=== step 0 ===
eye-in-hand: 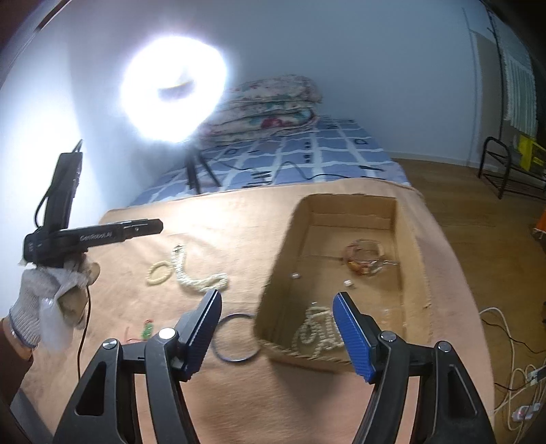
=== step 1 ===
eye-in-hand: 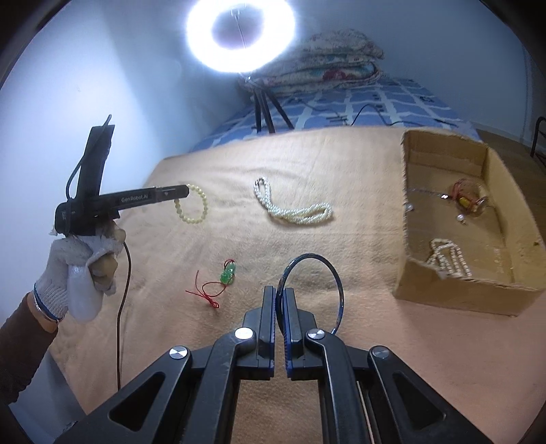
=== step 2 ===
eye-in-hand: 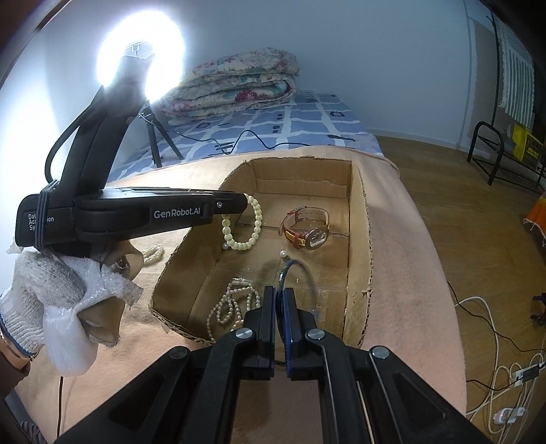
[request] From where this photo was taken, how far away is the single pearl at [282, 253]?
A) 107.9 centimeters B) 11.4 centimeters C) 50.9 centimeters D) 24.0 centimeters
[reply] D
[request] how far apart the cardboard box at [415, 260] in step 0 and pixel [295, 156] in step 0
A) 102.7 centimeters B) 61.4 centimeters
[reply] B
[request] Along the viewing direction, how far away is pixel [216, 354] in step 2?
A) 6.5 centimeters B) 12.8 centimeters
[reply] A
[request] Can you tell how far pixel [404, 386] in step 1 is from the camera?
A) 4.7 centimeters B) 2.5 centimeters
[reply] A
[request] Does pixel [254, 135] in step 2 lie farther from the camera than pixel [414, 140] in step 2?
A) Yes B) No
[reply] B
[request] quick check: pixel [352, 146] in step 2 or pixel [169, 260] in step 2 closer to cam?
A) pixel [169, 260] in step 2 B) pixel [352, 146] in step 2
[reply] A
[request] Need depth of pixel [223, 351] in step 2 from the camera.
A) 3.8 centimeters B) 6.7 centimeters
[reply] B
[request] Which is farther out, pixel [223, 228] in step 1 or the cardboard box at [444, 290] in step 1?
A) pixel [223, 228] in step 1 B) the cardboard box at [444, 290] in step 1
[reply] A
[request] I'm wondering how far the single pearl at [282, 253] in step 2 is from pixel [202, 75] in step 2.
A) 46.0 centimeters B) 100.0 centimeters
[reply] B
